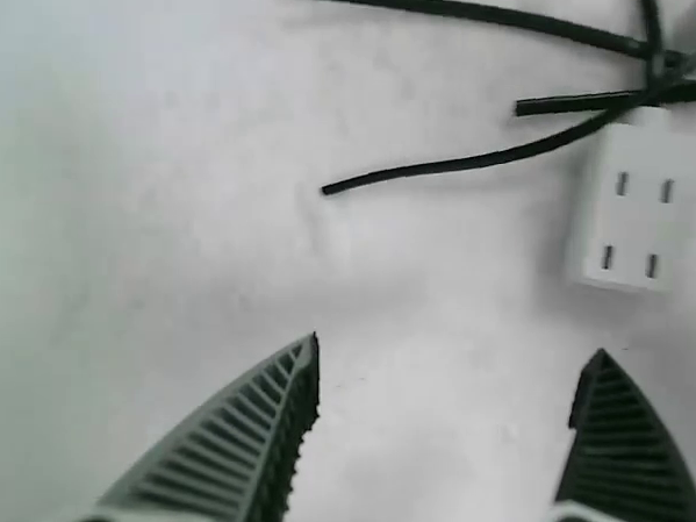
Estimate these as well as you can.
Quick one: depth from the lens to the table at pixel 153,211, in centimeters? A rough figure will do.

20 centimeters from the camera.

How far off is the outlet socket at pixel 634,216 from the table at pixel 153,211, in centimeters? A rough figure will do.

The distance is about 17 centimeters.

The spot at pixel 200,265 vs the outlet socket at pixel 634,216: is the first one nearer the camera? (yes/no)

no

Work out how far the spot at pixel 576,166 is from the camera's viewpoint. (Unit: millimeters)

Close to 173 millimeters.

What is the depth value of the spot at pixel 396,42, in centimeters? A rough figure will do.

It's 18 centimeters away.

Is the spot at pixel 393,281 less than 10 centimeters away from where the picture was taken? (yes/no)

no

